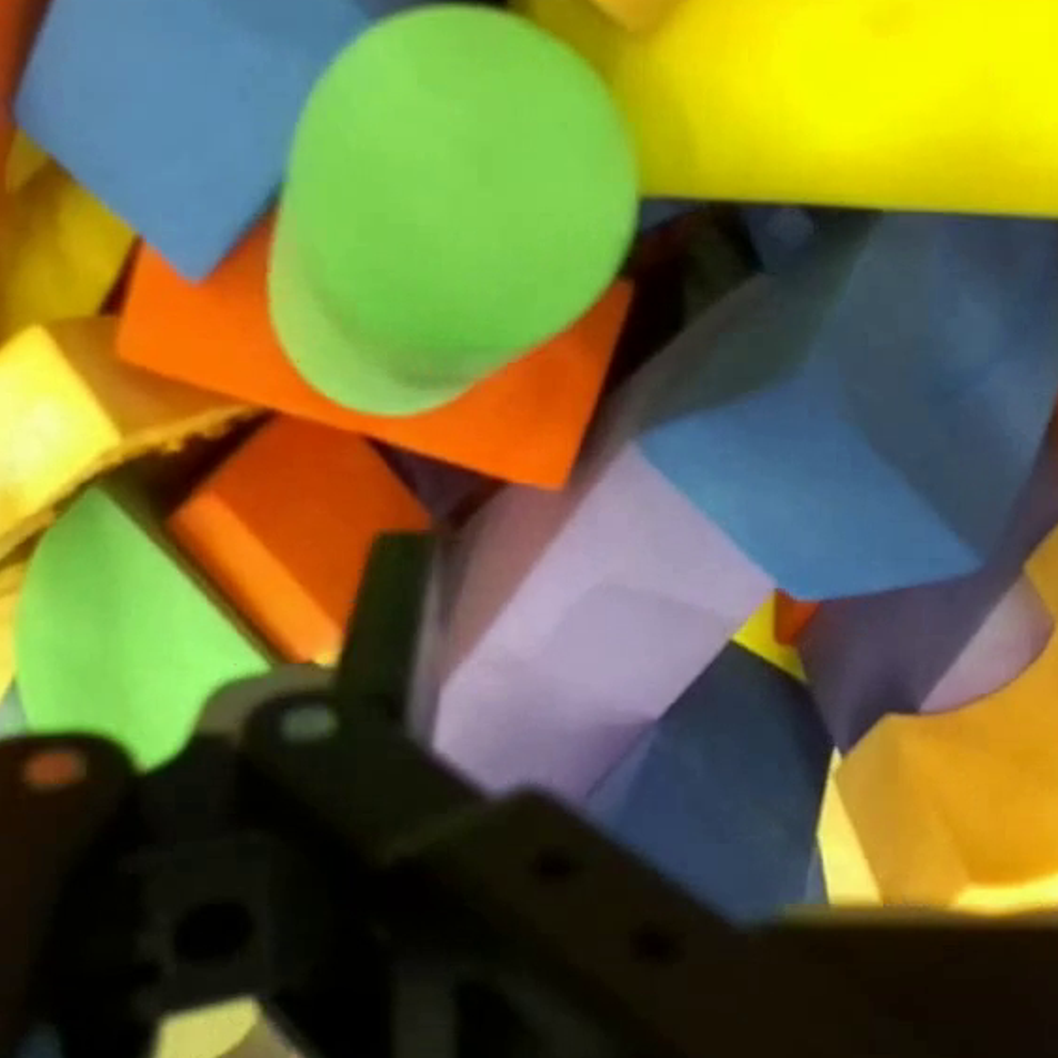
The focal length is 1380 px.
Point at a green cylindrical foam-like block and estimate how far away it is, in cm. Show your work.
Location: (455, 205)
Endpoints: (340, 49), (527, 354)
Size in the image = sqrt((527 - 340)^2 + (354 - 49)^2) = 358 px
True size ≈ 3.7 cm
Distance from the camera = focal length * true size / size in the image = 1380 * 3.7 / 358 = 14.3 cm
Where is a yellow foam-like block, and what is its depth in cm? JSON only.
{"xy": [906, 51], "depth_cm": 15.8}
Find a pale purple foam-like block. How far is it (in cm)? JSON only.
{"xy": [587, 607], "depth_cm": 23.2}
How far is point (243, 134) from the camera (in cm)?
18.2
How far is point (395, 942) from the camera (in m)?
0.094
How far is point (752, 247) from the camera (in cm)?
22.0
